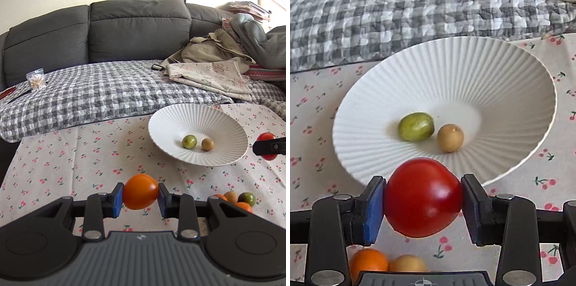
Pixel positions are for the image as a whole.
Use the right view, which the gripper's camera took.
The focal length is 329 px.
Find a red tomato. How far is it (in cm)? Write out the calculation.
Pixel: (423, 196)
Opposite edges: (393, 172), (448, 226)
Size in pixels = √((448 − 393)² + (226 − 172)²) = 77 px
Actual size ≈ 3.1 cm
Distance = focal length × actual size / size in pixels = 329 × 3.1 / 77 = 13.2 cm
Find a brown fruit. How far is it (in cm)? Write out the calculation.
Pixel: (450, 137)
Opposite edges: (450, 123), (450, 152)
Size in pixels = 152 − 123 = 29 px
Actual size ≈ 2.6 cm
Distance = focal length × actual size / size in pixels = 329 × 2.6 / 29 = 29.5 cm
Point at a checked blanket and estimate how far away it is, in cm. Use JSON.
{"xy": [345, 12], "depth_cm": 48.1}
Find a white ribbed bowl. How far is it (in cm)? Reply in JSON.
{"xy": [516, 82], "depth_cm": 31.6}
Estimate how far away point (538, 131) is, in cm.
25.2
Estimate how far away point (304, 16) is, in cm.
50.8
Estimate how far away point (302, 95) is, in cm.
44.6
